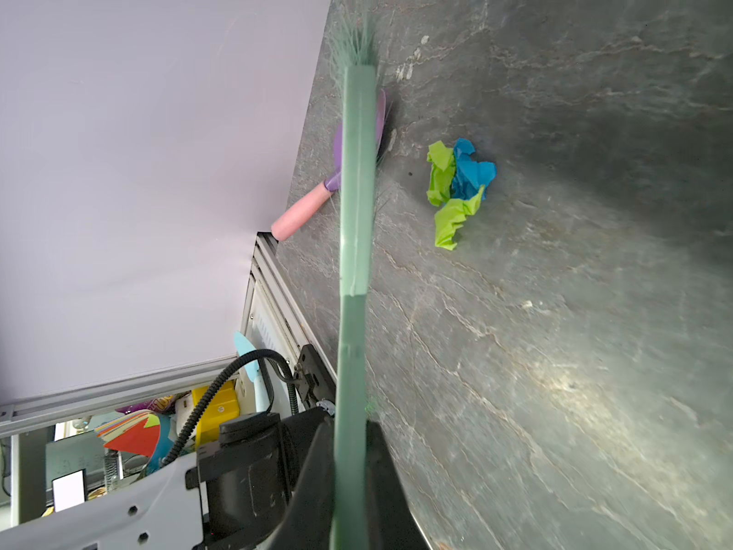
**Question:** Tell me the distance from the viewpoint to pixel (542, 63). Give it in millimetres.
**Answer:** Close to 171 millimetres.

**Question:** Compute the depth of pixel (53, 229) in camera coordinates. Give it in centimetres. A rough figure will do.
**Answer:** Estimated at 37 centimetres.

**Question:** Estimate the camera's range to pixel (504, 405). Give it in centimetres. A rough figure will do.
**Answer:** I'd estimate 20 centimetres.

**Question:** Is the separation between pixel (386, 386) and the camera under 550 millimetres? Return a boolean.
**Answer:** true

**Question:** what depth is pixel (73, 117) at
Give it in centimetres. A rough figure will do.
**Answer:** It's roughly 32 centimetres from the lens.

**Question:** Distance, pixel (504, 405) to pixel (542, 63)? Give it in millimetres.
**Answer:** Somewhere around 187 millimetres.

